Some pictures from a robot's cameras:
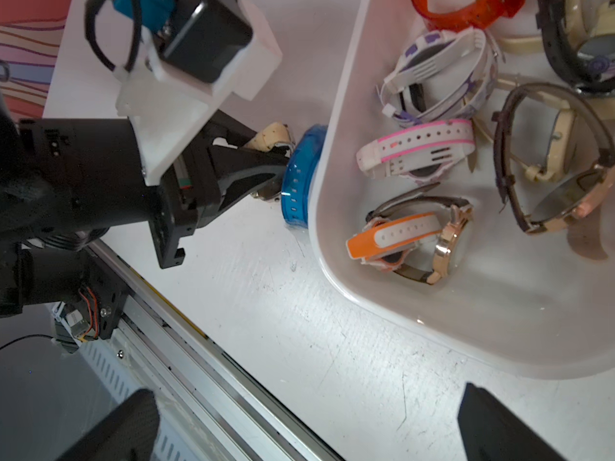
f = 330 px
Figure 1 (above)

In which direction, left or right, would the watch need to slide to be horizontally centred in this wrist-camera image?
left
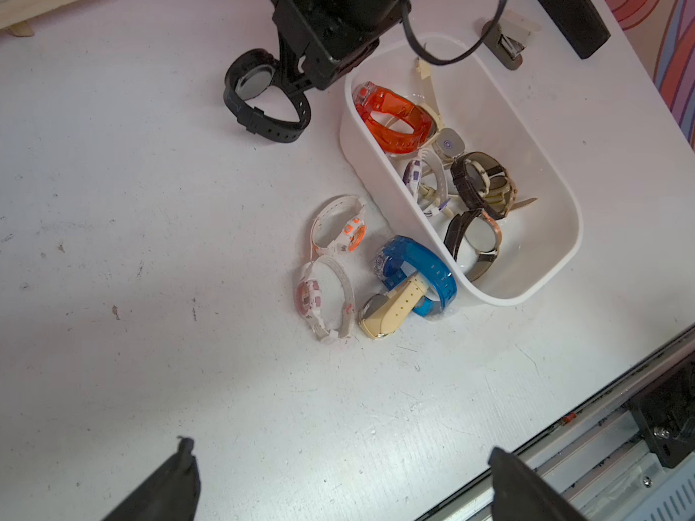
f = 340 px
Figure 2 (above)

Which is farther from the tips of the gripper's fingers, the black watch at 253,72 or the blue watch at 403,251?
black watch
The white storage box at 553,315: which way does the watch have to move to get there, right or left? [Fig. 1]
right
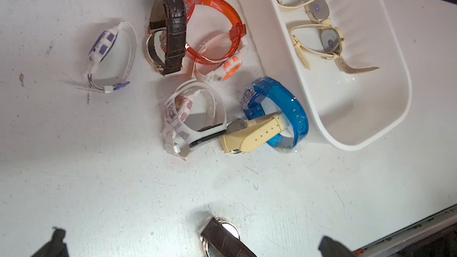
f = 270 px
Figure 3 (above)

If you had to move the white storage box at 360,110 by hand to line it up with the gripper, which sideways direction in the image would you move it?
left
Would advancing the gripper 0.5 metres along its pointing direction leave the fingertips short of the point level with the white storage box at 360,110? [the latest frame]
no
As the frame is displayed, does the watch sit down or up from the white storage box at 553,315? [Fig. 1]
up
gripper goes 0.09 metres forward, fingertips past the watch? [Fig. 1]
no
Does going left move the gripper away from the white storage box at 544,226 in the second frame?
yes
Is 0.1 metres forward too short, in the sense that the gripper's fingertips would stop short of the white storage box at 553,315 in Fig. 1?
no
